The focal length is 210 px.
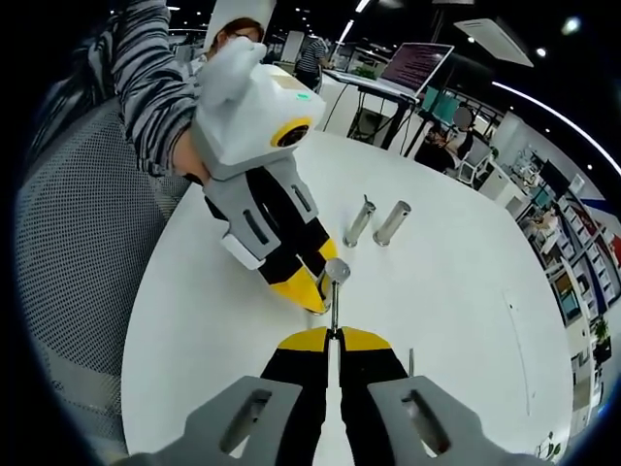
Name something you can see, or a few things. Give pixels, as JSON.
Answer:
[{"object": "grey mesh chair", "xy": [88, 252]}]

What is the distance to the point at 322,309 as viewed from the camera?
0.527 feet

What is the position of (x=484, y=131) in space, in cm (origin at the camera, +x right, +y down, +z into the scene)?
(436.6, -285.1, 367.7)

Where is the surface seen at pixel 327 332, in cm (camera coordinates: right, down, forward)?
(0.3, 5.4, 10.7)

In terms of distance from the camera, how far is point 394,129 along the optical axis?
2.332 feet

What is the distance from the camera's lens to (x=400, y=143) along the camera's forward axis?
1.82 m

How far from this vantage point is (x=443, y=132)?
5.748ft

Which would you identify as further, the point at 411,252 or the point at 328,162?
the point at 328,162

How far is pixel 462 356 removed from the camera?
0.18 metres

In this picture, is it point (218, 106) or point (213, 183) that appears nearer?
point (218, 106)

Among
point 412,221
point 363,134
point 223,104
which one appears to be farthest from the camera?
point 363,134

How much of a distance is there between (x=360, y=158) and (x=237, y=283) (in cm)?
37.7

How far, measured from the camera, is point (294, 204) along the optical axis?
162 mm

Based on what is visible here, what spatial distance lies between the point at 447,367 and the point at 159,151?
35.0cm

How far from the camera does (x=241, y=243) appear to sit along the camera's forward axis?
12.0 cm

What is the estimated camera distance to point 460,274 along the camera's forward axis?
0.28m

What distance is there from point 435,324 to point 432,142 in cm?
228.5

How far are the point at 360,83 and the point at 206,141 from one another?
0.50 metres
